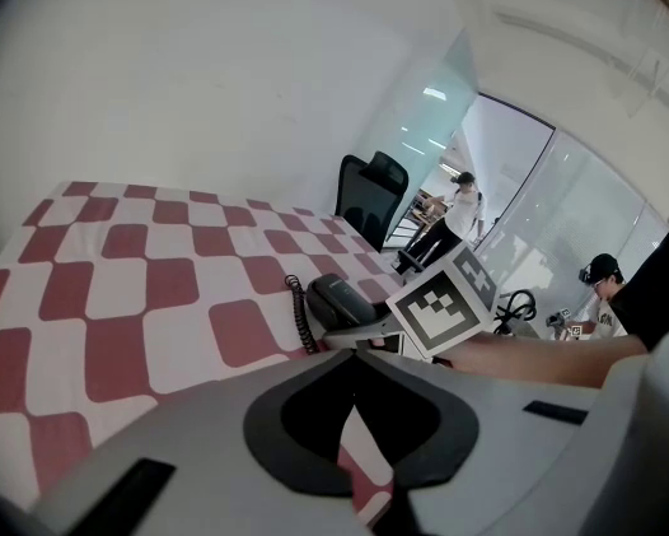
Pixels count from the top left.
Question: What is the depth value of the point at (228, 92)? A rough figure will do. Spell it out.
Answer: Twenty-three inches.

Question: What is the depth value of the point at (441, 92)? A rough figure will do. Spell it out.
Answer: Forty-three inches.

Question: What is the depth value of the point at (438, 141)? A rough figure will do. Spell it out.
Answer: Sixty inches.

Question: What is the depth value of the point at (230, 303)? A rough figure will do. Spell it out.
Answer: Nine inches.

